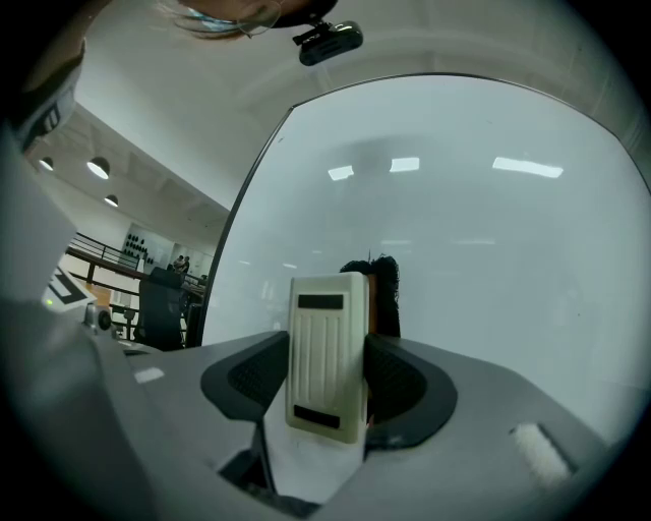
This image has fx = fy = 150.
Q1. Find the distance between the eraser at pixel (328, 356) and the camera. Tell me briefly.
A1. Roughly 0.082 meters.

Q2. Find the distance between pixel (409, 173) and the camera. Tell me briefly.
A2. Roughly 0.134 meters.

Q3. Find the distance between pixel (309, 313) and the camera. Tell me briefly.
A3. Roughly 0.093 meters.

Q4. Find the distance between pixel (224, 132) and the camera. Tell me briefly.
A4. Roughly 1.582 meters.

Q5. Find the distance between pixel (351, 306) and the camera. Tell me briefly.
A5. Roughly 0.086 meters.

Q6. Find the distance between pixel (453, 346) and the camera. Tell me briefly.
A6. Roughly 0.082 meters.

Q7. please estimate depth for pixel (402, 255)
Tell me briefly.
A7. 0.117 meters, roughly.

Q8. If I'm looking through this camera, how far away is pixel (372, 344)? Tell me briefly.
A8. It's 0.077 meters away.

